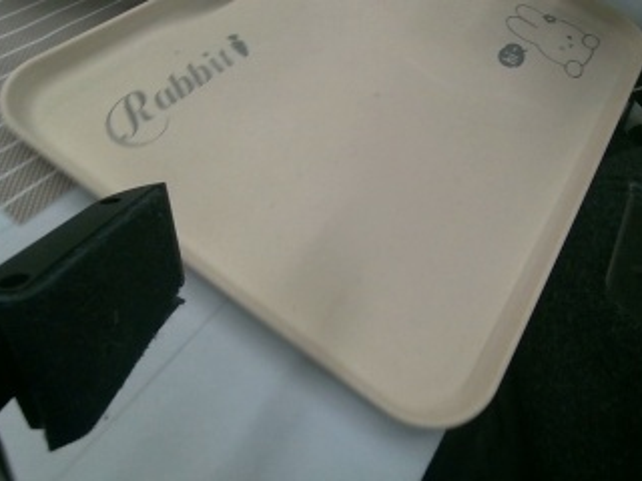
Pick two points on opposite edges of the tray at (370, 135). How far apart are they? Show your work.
Physical size ≈ 27.4 cm
Edges: (98, 28), (562, 239)
Apparent size = √((562 - 98)² + (239 - 28)²) = 510 px
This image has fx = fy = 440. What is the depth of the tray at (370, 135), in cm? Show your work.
Depth = focal length × physical size / apparent size = 440 × 27.4 / 510 = 23.6 cm
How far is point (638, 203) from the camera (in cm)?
7.8
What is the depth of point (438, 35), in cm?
30.9
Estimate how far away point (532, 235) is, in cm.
23.9
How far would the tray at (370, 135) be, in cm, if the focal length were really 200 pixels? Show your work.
Depth = focal length × physical size / apparent size = 200 × 27.4 / 510 = 10.7 cm
